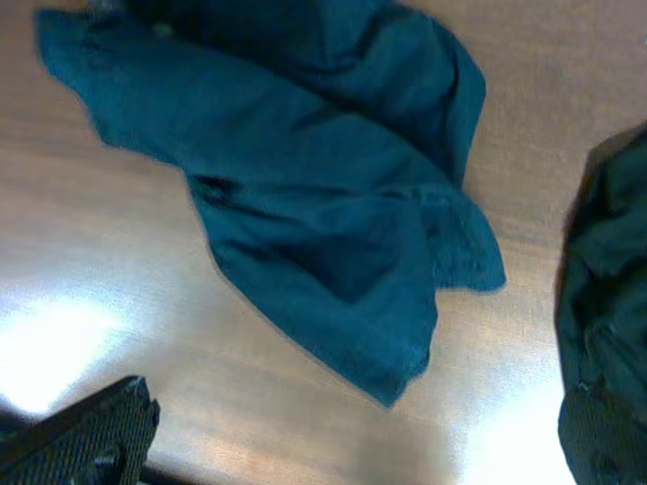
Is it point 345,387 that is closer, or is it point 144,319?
point 345,387

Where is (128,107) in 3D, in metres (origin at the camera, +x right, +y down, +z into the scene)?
(-0.167, -0.117, 0.390)

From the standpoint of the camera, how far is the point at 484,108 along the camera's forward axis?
389mm

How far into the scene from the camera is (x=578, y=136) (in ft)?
1.211

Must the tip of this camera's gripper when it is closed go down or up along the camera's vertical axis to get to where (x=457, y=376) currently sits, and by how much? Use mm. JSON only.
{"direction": "down", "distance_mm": 91}

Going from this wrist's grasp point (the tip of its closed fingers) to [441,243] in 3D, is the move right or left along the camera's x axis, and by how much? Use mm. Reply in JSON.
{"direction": "right", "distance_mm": 96}

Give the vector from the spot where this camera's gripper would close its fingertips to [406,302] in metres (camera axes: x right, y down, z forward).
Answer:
(0.063, 0.016, 0.270)

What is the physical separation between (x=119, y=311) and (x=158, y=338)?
0.179ft

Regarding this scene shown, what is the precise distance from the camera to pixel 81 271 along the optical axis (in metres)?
0.502

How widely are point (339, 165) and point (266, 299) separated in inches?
5.53

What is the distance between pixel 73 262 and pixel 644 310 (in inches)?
22.29

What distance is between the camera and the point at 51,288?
51.3 cm

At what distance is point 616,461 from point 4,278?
2.025 ft

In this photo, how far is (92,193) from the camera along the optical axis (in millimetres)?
496

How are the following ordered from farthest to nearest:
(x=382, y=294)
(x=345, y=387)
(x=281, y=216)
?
(x=345, y=387), (x=281, y=216), (x=382, y=294)

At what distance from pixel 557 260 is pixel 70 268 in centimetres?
50.6

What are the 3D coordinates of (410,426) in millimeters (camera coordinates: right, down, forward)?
(84, 177, 416)

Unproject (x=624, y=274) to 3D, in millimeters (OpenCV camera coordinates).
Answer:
(250, 26, 343)

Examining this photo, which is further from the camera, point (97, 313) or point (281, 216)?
point (97, 313)

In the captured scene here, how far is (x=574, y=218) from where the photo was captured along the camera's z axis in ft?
1.214

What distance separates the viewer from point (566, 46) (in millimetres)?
369

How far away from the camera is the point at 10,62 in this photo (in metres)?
0.518

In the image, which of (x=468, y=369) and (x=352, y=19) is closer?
(x=352, y=19)

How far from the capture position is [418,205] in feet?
1.200

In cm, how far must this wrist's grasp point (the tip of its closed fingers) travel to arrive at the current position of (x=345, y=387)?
35.3

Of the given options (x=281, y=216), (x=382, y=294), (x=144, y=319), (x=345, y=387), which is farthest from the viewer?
(x=144, y=319)

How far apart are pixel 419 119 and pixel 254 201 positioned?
16.4 cm
